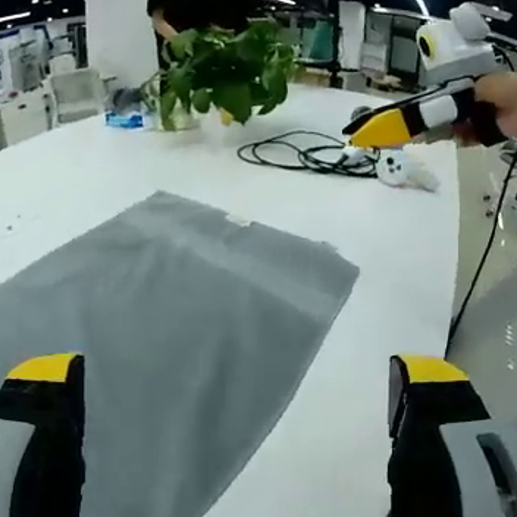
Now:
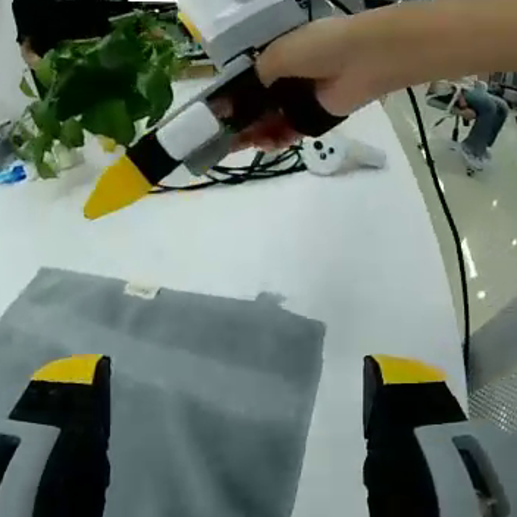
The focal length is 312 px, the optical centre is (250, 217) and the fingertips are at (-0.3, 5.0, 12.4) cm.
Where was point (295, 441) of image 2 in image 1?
[322, 327]
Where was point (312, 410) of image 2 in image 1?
[339, 311]
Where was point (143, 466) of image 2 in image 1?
[211, 321]
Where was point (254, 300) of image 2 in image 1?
[317, 243]
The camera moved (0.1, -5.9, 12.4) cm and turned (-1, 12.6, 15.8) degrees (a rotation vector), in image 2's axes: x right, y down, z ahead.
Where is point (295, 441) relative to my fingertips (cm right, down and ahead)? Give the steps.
Same point in image 1: (322, 327)
Lens distortion: too large to triangulate
Depth by eye ≈ 16.4 cm
Right of the camera ≈ 3.0 cm
Down from the camera ≈ 14.6 cm
Offset = (right, down, depth) − fingertips = (3.0, 14.6, 16.4) − (-0.3, 5.0, 12.4) = (3.3, 9.6, 4.0) cm
If I closed now, would that point be between the fingertips? no
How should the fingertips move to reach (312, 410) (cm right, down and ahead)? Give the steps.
Same point in image 1: (339, 311)
Lens distortion: too large to triangulate
Depth by eye ≈ 18.2 cm
Right of the camera ≈ 4.2 cm
Down from the camera ≈ 13.3 cm
Offset = (right, down, depth) − fingertips = (4.2, 13.3, 18.2) − (-0.3, 5.0, 12.4) = (4.5, 8.3, 5.8) cm
If I closed now, would that point be between the fingertips? no
